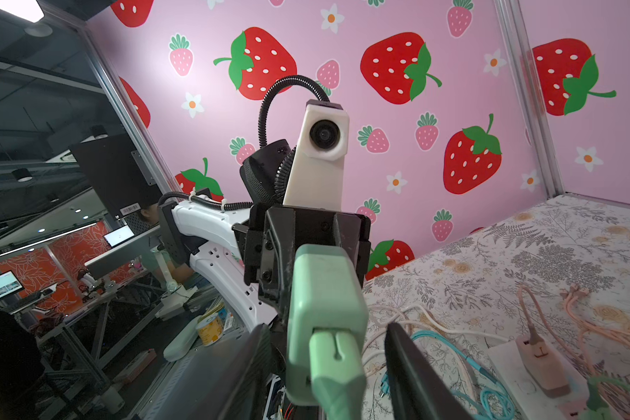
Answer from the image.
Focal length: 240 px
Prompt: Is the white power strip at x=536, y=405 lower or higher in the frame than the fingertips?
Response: Lower.

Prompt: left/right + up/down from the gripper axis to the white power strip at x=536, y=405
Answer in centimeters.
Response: Right: 24.1 centimeters; down: 23.1 centimeters.

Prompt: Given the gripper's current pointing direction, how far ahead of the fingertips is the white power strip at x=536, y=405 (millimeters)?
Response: 81 millimeters.

